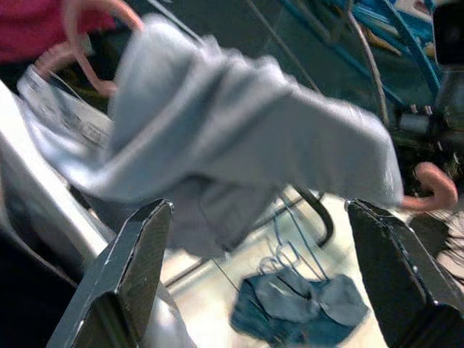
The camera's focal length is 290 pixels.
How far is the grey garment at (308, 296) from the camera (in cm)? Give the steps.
True size ~ 34.0 cm
Opposite edges: (255, 290), (364, 303)
Size in the image = sqrt((364 - 255)**2 + (303 - 290)**2) = 110 px
Depth = focal length * true size / size in the image = 290 * 34.0 / 110 = 89.6 cm
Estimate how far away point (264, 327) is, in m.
0.814
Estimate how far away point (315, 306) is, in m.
0.839
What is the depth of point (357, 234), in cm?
10.0
